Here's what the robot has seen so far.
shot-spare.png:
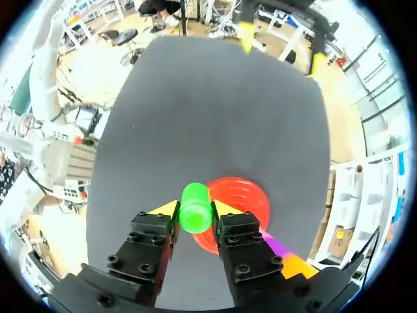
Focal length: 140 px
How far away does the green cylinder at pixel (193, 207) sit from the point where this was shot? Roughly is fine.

Approx. 9 cm.

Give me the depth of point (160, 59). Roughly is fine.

Approx. 33 cm.

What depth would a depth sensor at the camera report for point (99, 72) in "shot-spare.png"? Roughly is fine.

Approx. 120 cm.

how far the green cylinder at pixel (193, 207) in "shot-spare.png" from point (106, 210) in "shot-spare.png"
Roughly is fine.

Approx. 30 cm.

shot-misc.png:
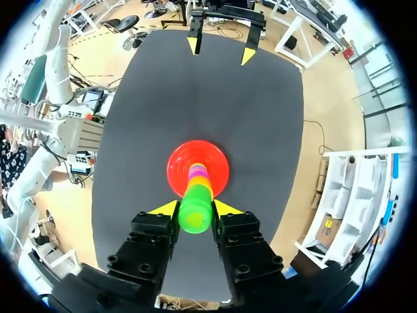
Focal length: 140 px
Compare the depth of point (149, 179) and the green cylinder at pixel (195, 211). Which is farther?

Point (149, 179).

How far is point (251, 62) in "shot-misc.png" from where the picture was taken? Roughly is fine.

Approx. 40 cm.

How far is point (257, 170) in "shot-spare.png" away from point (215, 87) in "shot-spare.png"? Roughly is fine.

Approx. 22 cm.

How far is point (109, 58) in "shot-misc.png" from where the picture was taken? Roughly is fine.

Approx. 116 cm.

